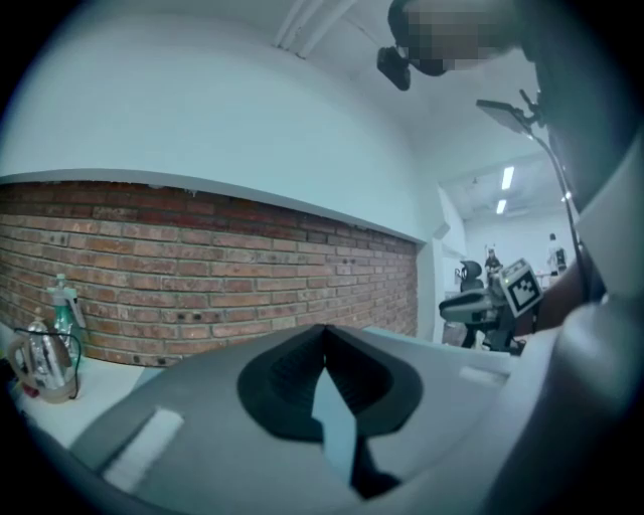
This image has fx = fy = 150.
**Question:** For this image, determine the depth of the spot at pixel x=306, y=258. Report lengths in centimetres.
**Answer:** 71.8 cm

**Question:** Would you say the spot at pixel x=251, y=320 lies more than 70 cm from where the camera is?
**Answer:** No

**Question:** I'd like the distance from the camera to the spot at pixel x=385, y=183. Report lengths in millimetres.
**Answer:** 1004 mm

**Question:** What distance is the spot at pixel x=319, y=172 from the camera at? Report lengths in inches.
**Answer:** 25.3 in

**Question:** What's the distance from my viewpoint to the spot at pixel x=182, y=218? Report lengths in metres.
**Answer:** 0.426 m

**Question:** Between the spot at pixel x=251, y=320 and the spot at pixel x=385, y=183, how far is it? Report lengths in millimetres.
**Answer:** 1165 mm

